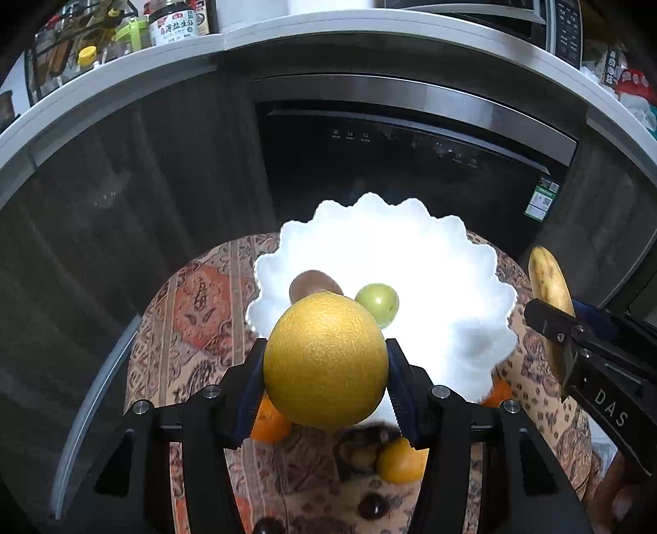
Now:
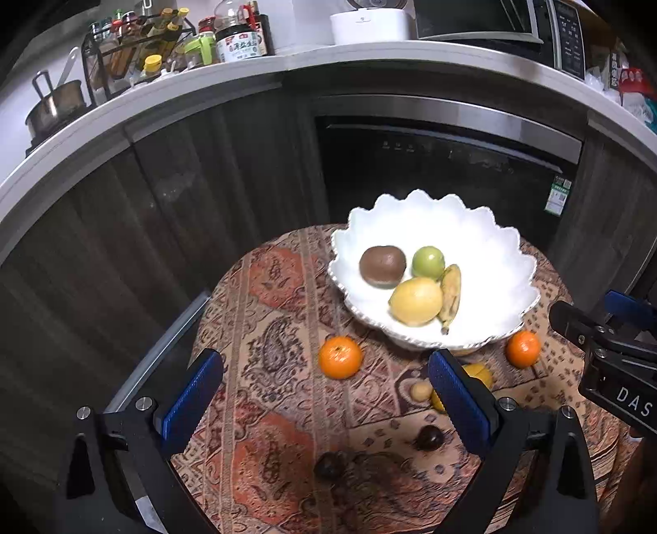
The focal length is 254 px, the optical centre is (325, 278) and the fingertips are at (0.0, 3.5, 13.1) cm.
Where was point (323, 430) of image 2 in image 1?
[257, 494]
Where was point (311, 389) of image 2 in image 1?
[241, 450]
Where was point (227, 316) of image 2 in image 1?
[153, 356]
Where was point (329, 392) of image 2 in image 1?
[260, 455]
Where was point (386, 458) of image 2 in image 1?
[327, 523]
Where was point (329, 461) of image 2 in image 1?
[265, 526]
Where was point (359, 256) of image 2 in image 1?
[289, 284]
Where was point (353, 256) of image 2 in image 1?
[282, 285]
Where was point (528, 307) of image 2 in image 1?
[503, 354]
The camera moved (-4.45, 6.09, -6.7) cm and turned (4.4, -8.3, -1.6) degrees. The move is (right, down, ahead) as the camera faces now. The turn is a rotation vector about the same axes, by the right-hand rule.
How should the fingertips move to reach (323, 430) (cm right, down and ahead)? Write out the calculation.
Match in image 1: (257, 494)
Lens distortion: too large to triangulate
Depth by eye ≈ 22.9 cm
Right of the camera ≈ -0.2 cm
Down from the camera ≈ 15.7 cm
From the fingertips = (right, down, depth) − fingertips = (-0.2, 15.7, 22.9) − (0.0, 3.5, 13.1) = (-0.2, 12.2, 9.8) cm
Would the fingertips close on that exact spot? no
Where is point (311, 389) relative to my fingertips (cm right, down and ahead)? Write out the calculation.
Match in image 1: (241, 450)
Lens distortion: too large to triangulate
Depth by eye ≈ 26.3 cm
Right of the camera ≈ -1.6 cm
Down from the camera ≈ 12.3 cm
From the fingertips = (right, down, depth) − fingertips = (-1.6, 12.3, 26.3) − (0.0, 3.5, 13.1) = (-1.6, 8.8, 13.2) cm
Would the fingertips close on that exact spot? no
